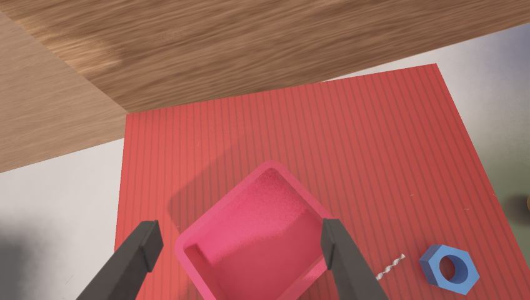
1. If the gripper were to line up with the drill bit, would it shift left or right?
right
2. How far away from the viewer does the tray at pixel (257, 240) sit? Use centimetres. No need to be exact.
approximately 24 cm
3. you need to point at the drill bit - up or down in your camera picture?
down
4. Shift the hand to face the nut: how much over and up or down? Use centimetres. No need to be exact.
right by 17 cm / down by 8 cm
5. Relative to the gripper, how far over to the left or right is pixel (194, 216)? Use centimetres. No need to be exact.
left by 6 cm
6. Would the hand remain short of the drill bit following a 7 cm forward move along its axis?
no
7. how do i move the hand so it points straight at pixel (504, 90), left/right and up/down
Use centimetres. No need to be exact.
right by 27 cm / up by 3 cm
